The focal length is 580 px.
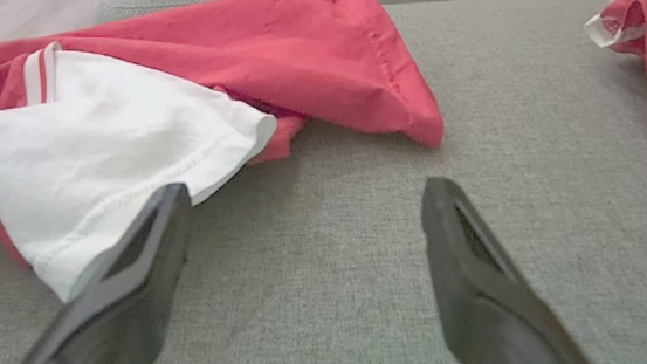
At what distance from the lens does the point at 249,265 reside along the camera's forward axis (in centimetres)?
21.2

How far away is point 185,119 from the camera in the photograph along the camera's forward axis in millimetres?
208

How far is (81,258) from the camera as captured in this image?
16.8cm

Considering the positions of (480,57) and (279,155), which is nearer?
(279,155)

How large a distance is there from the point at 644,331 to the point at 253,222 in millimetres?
139

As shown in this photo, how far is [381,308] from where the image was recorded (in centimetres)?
19.6

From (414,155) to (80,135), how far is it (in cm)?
13.9

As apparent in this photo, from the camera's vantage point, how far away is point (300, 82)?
0.25 meters

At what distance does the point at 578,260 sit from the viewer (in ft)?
0.68

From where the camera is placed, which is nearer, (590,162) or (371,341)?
(371,341)

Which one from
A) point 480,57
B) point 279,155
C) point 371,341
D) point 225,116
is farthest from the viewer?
point 480,57

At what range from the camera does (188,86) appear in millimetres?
222

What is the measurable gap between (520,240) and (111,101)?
0.16 metres

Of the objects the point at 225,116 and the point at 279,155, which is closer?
the point at 225,116

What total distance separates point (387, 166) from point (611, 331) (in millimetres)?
105

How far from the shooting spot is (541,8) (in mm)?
406

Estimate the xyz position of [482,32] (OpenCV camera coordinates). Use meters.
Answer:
(0.101, -0.095, 0.366)

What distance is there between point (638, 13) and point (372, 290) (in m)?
0.19

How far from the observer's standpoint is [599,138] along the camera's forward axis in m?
0.26

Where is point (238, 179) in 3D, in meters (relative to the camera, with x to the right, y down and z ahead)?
(-0.037, -0.001, 0.248)

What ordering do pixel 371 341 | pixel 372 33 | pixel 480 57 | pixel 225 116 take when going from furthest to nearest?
1. pixel 480 57
2. pixel 372 33
3. pixel 225 116
4. pixel 371 341

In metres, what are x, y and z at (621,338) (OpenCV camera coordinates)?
(0.093, 0.049, 0.184)

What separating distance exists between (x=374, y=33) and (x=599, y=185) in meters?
0.13
